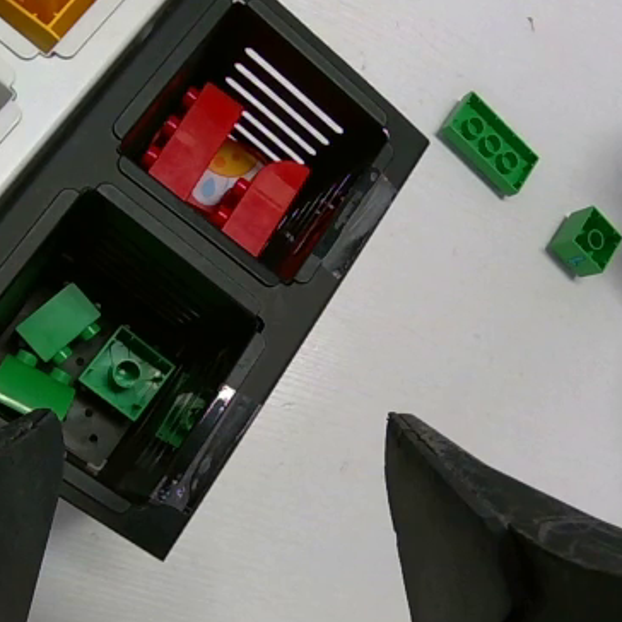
Tell me the sideways offset of the black container at x=19, y=243 relative to the end effector. Report lengths in metres.

0.066 m to the left.

How far forward along the tool axis does the black container at x=19, y=243 sit relative to the gripper's fingertips? Report lengths in metres.

0.077 m.

